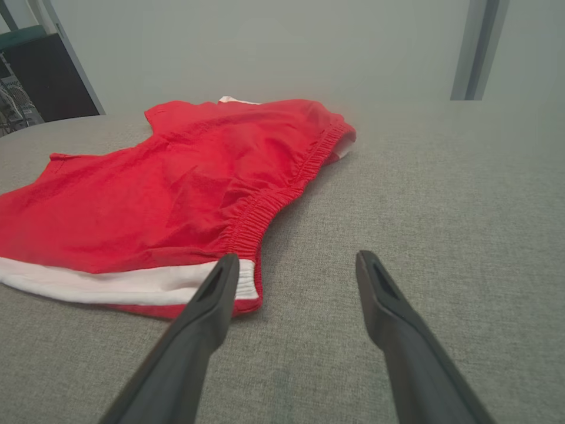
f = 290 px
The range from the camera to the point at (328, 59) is 61.6 cm.
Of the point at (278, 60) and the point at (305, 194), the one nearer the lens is the point at (305, 194).
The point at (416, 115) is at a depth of 34.5 cm.
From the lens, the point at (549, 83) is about 55.1 cm away.
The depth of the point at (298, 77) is 65.3 cm.
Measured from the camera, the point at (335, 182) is 24.3 cm away.
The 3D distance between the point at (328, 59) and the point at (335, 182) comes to 48.3 cm.
